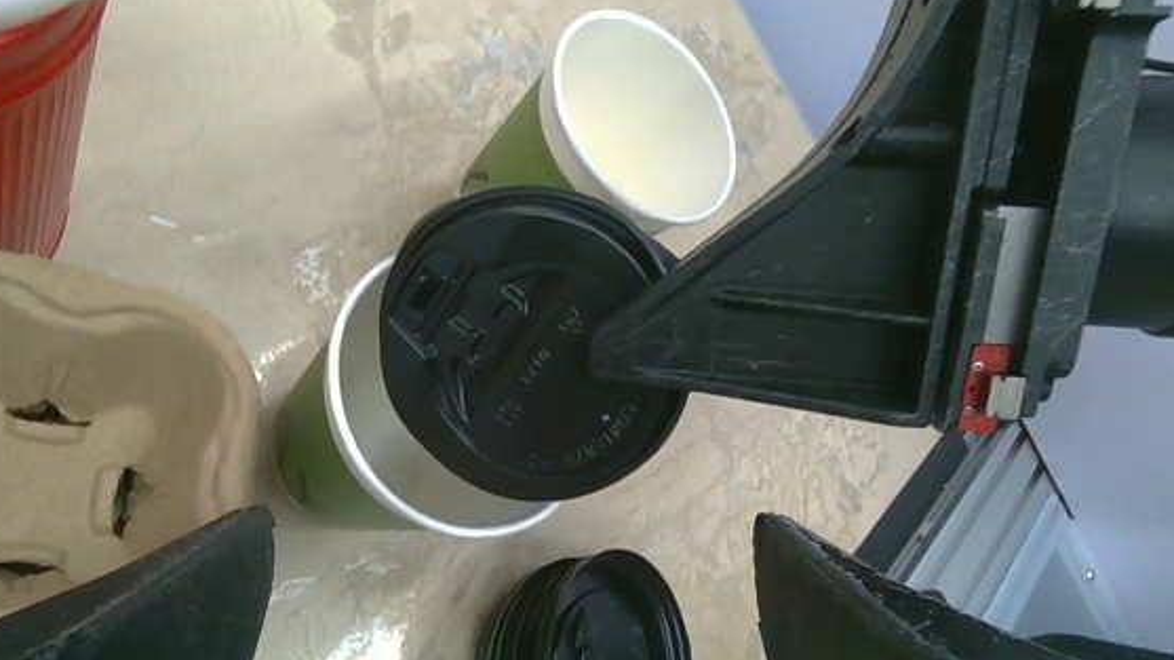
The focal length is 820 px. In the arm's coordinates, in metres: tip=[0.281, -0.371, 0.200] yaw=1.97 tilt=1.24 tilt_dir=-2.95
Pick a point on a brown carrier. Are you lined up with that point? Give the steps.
Brown carrier: at (38, 426)
Going straight down, the gripper lands at: (256, 613)
Gap right in the image ≈ -0.078 m
Gap up in the image ≈ 0.045 m
Image right, in the arm's axes = (cos(yaw), sin(yaw)) = (cos(1.97), sin(1.97)) = (-0.389, 0.921)
Image up, in the arm's axes = (-sin(yaw), cos(yaw)) = (-0.921, -0.389)
Move = gap right × image right + gap up × image up = -0.078 × (-0.389, 0.921) + 0.045 × (-0.921, -0.389) = (-0.011, -0.089) m
Target = tip + move = (0.281, -0.371) + (-0.011, -0.089) = (0.270, -0.460) m
Distance to move = √((-0.011)² + (-0.089)²) = 0.090 m
Lined up (within 0.02 m)? 0.090 ≥ 0.02, so no
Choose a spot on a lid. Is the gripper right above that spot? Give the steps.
Lid: at (523, 340)
Going straight down, the gripper lands at: (256, 613)
Gap right in the image ≈ 0.021 m
Gap up in the image ≈ 0.054 m
Image right, in the arm's axes = (cos(yaw), sin(yaw)) = (cos(1.97), sin(1.97)) = (-0.389, 0.921)
Image up, in the arm's axes = (-sin(yaw), cos(yaw)) = (-0.921, -0.389)
Move = gap right × image right + gap up × image up = 0.021 × (-0.389, 0.921) + 0.054 × (-0.921, -0.389) = (-0.058, -0.002) m
Target = tip + move = (0.281, -0.371) + (-0.058, -0.002) = (0.223, -0.373) m
Distance to move = √((-0.058)² + (-0.002)²) = 0.058 m
Lined up (within 0.02 m)? 0.058 ≥ 0.02, so no
